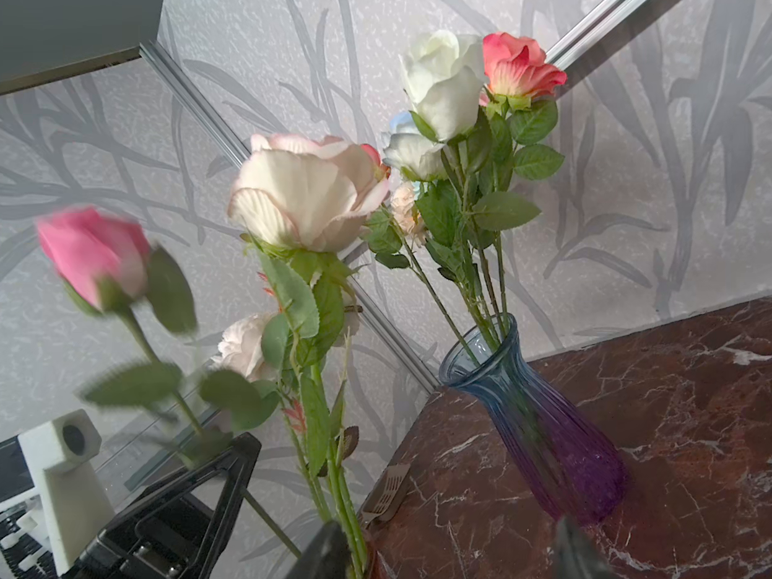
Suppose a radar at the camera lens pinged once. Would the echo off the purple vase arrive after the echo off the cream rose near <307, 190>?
Yes

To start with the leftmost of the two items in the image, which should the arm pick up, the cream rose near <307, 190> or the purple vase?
The cream rose

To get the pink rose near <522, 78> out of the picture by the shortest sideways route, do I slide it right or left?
Right

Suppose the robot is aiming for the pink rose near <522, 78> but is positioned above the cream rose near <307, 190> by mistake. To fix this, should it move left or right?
Right

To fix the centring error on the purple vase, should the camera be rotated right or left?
Right

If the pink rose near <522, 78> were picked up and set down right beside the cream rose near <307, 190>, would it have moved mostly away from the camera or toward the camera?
Toward the camera

